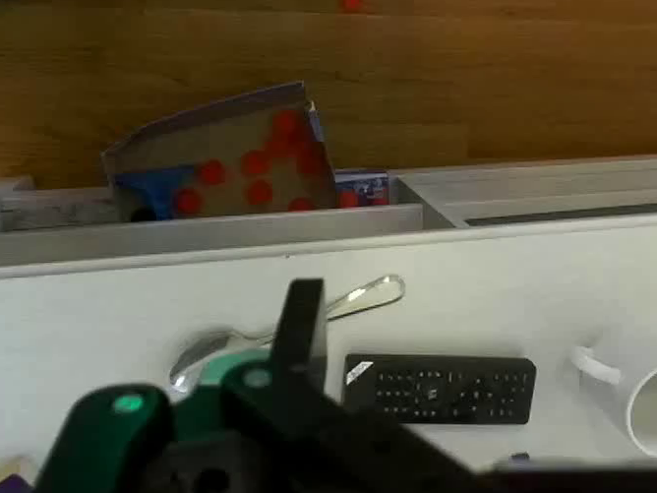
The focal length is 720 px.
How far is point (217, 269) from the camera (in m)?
0.554
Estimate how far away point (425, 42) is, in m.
1.168
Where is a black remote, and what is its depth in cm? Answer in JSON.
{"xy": [424, 388], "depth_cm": 58.3}
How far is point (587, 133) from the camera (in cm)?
127.1
